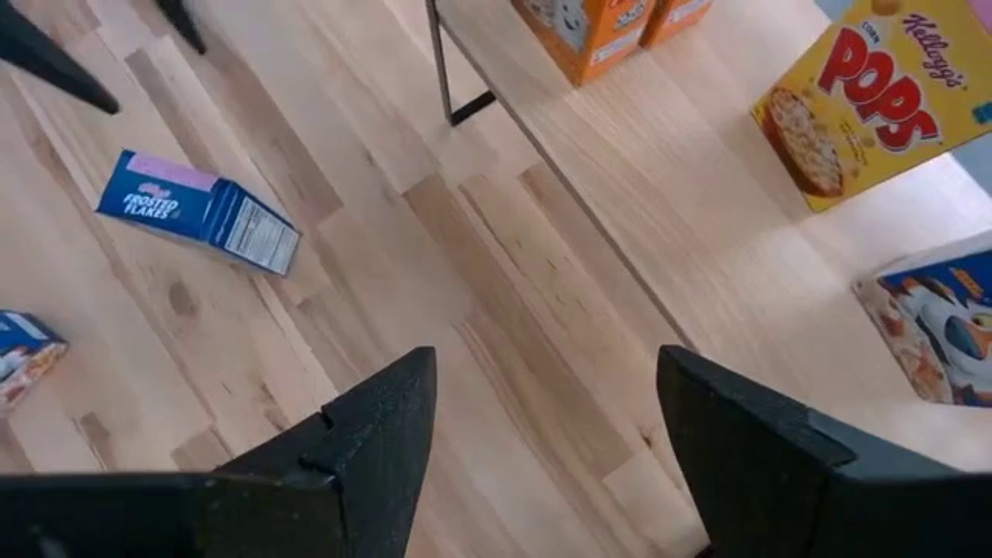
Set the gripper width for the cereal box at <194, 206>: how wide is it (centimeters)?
I'd put it at 4.1 cm.
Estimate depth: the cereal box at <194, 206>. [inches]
It's roughly 11.7 in from the lens.
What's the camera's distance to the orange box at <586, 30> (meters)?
Depth: 0.247 m.
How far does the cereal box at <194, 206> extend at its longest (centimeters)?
Roughly 13.0 cm at its longest.
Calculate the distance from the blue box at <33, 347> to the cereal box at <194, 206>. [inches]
Just about 8.1 in.
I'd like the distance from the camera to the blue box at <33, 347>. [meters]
The blue box at <33, 347> sits about 0.372 m away.
